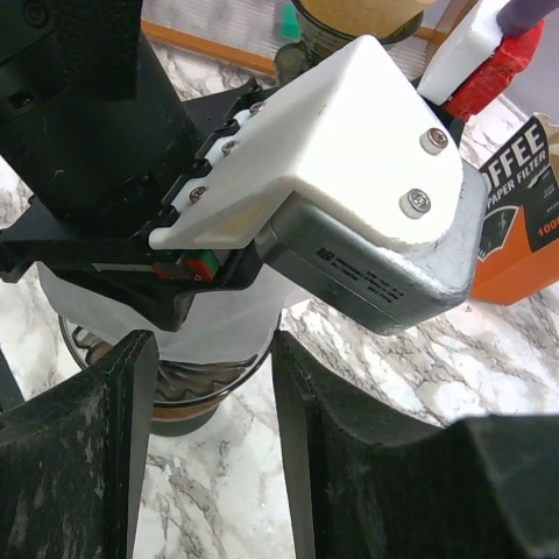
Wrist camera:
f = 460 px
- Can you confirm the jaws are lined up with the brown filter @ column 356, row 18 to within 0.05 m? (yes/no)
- no
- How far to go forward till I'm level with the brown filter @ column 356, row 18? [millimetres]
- 272 mm in the pointing direction.
